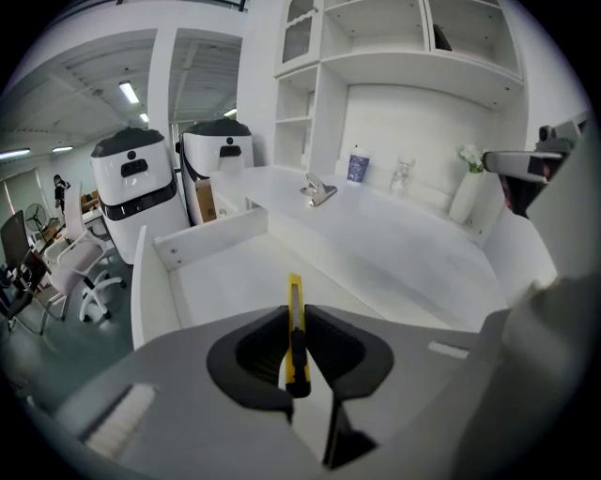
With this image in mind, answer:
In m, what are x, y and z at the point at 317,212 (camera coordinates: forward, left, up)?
(0.267, -0.043, 0.046)

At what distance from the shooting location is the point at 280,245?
0.376 meters

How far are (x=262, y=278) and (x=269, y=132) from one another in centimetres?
125.1

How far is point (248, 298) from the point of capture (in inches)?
9.46

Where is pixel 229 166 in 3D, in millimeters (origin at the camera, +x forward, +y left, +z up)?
(940, 493, 526)

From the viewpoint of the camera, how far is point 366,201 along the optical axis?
0.362 metres

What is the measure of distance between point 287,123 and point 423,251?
0.800 meters

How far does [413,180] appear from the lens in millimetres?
490

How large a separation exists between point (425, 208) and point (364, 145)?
431 mm

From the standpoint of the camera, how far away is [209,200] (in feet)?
2.365

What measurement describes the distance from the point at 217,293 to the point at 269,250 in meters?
0.159

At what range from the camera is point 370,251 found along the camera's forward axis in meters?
0.179

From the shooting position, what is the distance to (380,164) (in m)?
0.576

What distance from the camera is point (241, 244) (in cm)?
36.7

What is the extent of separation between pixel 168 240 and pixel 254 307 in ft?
0.734

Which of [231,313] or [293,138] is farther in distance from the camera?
[293,138]

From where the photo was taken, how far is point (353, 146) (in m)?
0.637

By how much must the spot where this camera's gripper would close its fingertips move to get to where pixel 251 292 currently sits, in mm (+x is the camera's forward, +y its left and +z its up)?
(142, 92, -53)

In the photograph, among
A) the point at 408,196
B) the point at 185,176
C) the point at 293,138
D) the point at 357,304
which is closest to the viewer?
the point at 357,304

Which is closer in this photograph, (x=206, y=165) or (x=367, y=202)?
(x=367, y=202)

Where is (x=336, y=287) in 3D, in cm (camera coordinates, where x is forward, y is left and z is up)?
(27.6, -8.5, -10.6)

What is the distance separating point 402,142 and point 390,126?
0.321 feet

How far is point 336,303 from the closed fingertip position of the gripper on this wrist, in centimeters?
16.8

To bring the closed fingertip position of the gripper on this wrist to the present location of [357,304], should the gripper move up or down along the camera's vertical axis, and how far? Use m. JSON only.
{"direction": "down", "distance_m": 0.077}

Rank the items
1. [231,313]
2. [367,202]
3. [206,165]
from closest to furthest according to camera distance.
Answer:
1. [231,313]
2. [367,202]
3. [206,165]

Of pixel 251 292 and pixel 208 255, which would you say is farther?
pixel 208 255

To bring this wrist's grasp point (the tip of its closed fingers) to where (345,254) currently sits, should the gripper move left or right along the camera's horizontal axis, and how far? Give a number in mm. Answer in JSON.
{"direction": "right", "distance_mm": 82}
